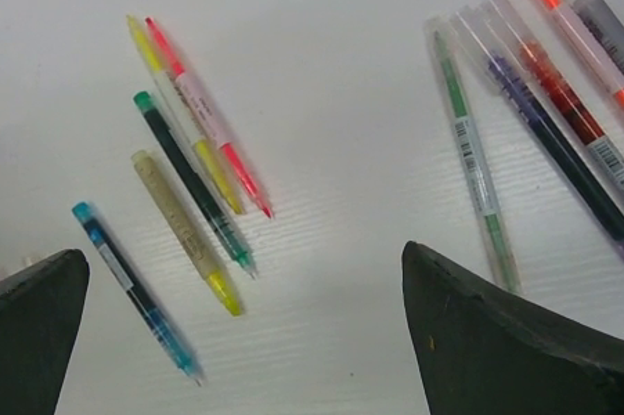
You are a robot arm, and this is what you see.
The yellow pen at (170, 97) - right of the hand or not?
No
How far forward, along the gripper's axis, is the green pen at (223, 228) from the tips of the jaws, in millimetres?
86 millimetres
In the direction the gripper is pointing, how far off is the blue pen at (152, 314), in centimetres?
5.6 centimetres
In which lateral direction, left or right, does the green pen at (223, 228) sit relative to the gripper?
Left
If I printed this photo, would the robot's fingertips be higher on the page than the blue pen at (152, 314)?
Yes
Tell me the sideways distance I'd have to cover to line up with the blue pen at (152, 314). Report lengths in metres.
0.052 metres left
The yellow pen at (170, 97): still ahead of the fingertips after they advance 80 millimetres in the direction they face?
Yes
